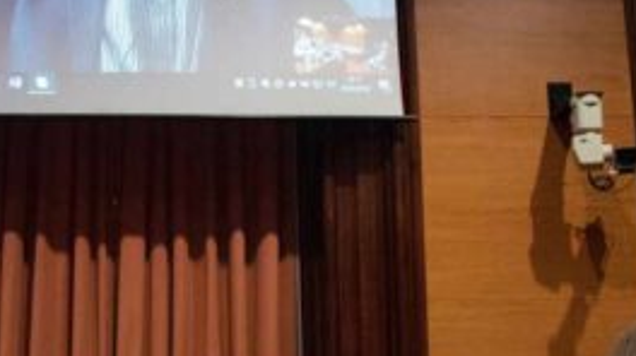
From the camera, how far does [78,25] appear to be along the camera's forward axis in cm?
535

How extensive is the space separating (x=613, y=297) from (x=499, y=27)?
1.34 m

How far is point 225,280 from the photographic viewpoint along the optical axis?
5617 mm

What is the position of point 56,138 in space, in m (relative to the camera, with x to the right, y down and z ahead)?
(-1.19, -0.18, 5.62)

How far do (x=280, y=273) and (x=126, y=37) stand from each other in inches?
49.8

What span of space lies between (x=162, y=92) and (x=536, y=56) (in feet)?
5.96

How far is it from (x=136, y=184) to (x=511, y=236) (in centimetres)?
172

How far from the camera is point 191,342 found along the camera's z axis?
550 centimetres

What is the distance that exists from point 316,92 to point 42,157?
1300mm

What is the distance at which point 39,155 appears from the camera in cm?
562

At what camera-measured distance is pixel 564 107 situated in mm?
5801

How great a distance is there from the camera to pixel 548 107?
19.2 ft

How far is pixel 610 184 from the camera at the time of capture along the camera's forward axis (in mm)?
5796

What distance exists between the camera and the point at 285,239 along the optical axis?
570cm

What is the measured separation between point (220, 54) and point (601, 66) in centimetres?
185

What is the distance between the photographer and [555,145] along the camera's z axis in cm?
585

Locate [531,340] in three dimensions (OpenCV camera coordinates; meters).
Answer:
(0.94, 0.72, 5.70)

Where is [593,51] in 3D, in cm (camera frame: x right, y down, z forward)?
(129, -60, 598)
